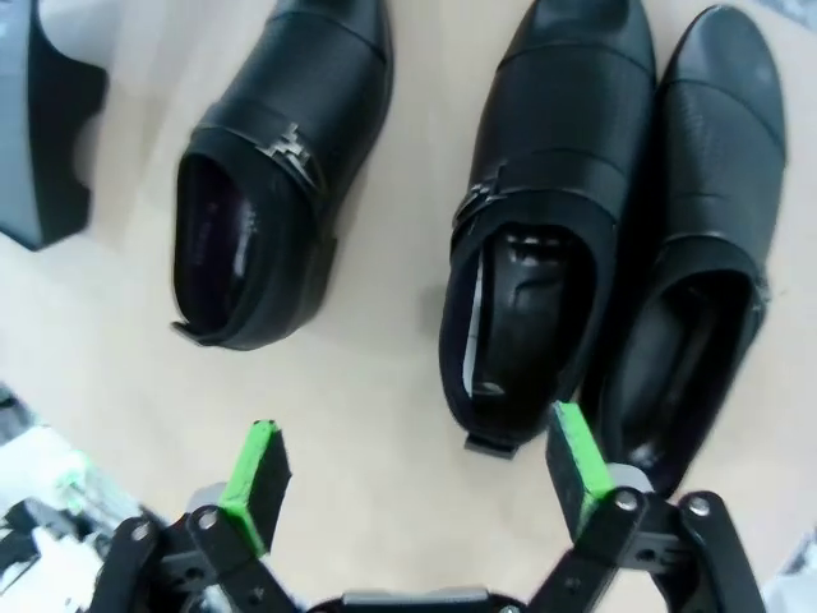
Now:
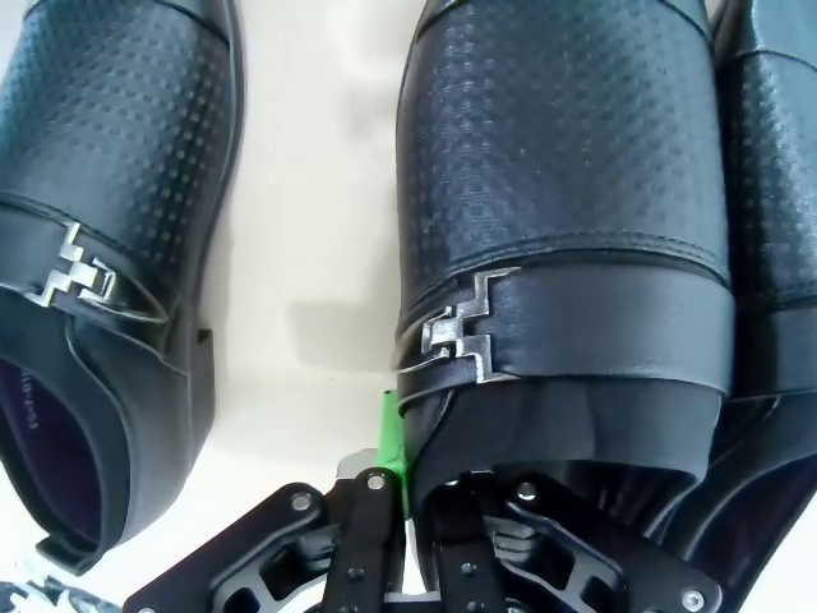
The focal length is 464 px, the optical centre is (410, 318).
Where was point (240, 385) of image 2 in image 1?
[346, 282]
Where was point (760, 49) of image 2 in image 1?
[681, 78]
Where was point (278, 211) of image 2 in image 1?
[398, 166]
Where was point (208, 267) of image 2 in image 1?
[346, 196]
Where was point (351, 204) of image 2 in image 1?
[442, 167]
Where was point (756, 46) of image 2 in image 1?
[679, 77]
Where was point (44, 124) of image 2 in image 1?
[283, 74]
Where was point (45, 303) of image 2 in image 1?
[270, 154]
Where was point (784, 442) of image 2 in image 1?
[670, 268]
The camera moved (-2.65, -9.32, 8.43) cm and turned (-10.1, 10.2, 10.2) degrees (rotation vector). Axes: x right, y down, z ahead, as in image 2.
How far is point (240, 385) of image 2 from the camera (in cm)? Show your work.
In image 1: (346, 282)
Lens distortion: too large to triangulate
Estimated depth ≈ 20.0 cm
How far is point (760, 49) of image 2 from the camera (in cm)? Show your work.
In image 1: (681, 78)
Lens distortion: too large to triangulate
Estimated depth ≈ 9.2 cm
